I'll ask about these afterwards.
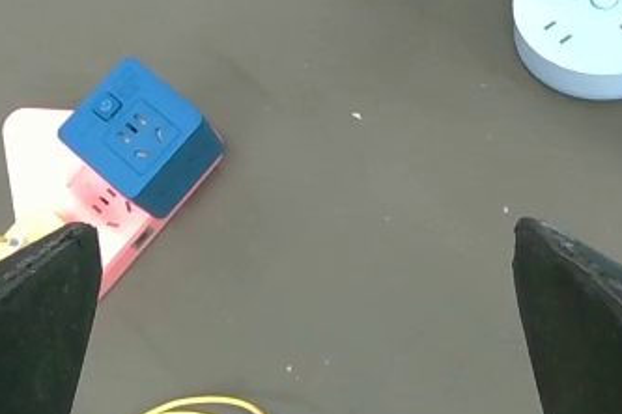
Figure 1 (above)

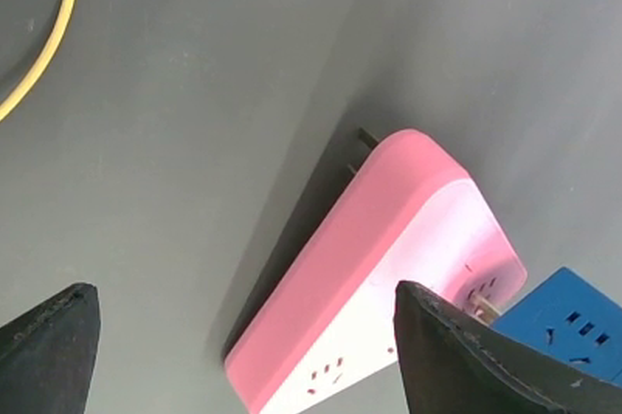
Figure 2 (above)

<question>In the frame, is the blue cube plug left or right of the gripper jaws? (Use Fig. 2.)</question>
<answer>right</answer>
